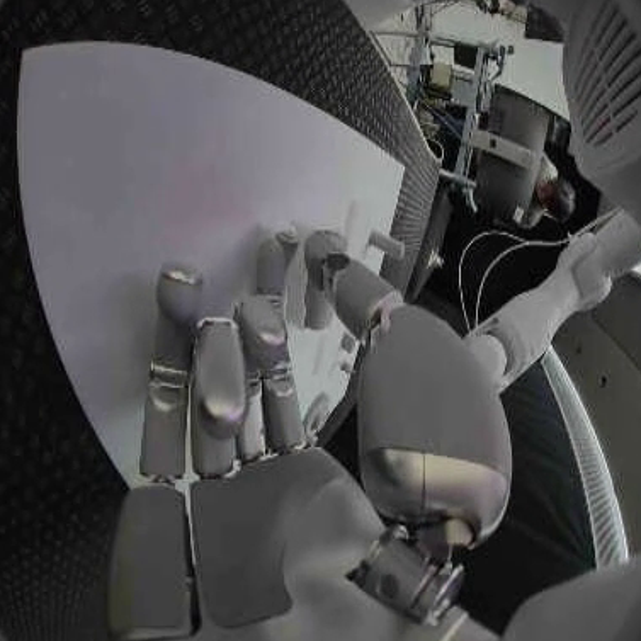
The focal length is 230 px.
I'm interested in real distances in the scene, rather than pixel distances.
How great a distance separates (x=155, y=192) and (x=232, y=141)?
0.043m

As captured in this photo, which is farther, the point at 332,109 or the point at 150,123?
the point at 332,109

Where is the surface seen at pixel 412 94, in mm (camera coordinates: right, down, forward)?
(514, -975, 959)

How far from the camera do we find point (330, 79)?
0.134 m

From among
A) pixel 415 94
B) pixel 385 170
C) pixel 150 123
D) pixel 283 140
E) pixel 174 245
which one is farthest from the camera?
pixel 415 94

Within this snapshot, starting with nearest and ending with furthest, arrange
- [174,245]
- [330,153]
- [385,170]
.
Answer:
[174,245], [330,153], [385,170]

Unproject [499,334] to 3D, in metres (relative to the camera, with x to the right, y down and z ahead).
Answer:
(0.354, 0.022, 0.376)

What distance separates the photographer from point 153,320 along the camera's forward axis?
0.094 metres

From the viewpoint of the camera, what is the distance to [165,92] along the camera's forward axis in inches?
2.39

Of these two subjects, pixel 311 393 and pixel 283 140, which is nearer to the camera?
pixel 283 140

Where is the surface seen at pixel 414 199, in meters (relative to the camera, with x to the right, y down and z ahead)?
(0.201, -0.204, 0.440)

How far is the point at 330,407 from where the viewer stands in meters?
0.428

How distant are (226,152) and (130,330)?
0.084 metres

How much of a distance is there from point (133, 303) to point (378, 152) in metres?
0.256

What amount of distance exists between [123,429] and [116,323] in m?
0.054

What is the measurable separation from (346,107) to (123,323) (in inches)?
7.83

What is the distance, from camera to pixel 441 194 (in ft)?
4.087

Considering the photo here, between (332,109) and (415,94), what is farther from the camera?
(415,94)

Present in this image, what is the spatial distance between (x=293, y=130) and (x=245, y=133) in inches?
1.44

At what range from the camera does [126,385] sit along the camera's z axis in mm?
90

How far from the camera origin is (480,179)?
0.976 meters

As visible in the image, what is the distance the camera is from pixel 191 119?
0.245 feet

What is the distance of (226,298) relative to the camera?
0.129 metres
